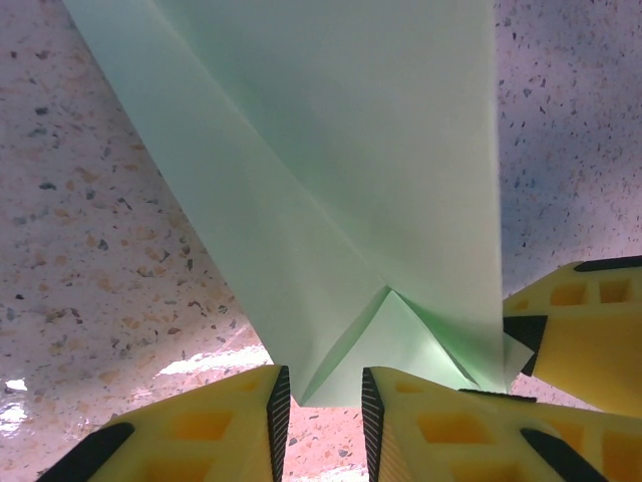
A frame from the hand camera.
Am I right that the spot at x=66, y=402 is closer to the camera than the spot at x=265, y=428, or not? nope
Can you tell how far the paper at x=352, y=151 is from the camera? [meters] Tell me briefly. Seen from the camera, the paper at x=352, y=151 lies at a depth of 0.113 m.
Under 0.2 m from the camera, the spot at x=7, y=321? yep
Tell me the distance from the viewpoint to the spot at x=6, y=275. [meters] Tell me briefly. The spot at x=6, y=275 sits 0.085 m from the camera.
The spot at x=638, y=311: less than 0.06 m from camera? nope
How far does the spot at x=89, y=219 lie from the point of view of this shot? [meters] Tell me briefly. From the viewpoint of this photo, the spot at x=89, y=219 is 0.090 m away.
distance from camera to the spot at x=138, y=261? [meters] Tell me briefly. The spot at x=138, y=261 lies at roughly 0.097 m from the camera.
